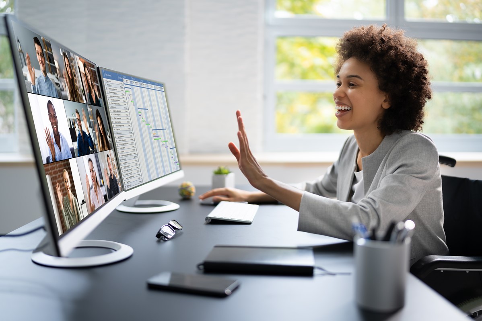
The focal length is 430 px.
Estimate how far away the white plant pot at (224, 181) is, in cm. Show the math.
Edges: (211, 181), (234, 180)
Physical size across the line of sight: about 10.2 cm
Apparent size = sqrt((234 - 211)^2 + (181 - 180)^2) = 23 px
Distance = focal length * physical size / apparent size = 430 * 10.2 / 23 = 190.7 cm
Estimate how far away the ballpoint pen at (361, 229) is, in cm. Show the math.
Edges: (356, 218), (363, 238)
Physical size across the line of sight: about 3.5 cm
Apparent size = sqrt((363 - 356)^2 + (238 - 218)^2) = 21 px
Distance = focal length * physical size / apparent size = 430 * 3.5 / 21 = 71.7 cm
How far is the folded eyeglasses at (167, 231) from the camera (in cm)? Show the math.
Edges: (159, 239), (178, 222)
Physical size across the line of sight: about 6.9 cm
Apparent size = sqrt((178 - 159)^2 + (239 - 222)^2) = 25 px
Distance = focal length * physical size / apparent size = 430 * 6.9 / 25 = 118.7 cm
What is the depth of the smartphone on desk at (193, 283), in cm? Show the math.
Edges: (149, 278), (236, 288)
Physical size across the line of sight: about 16.0 cm
Apparent size = sqrt((236 - 149)^2 + (288 - 278)^2) = 88 px
Distance = focal length * physical size / apparent size = 430 * 16.0 / 88 = 78.2 cm
